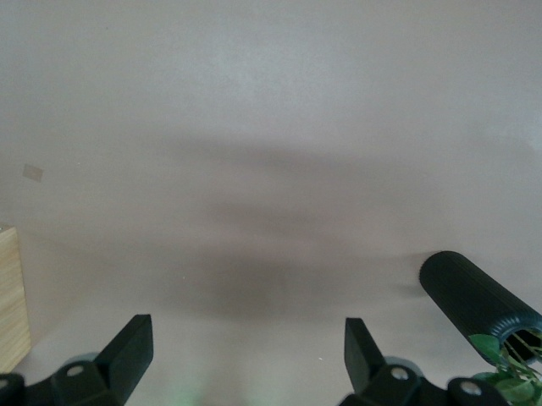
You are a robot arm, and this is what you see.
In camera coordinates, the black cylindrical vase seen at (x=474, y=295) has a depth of 18.7 in.
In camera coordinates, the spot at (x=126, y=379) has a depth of 4.9 in.
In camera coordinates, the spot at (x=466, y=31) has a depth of 19.2 in.
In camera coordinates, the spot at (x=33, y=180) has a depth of 20.9 in.
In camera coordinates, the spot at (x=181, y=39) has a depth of 18.8 in.
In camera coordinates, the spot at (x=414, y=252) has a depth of 23.3 in.
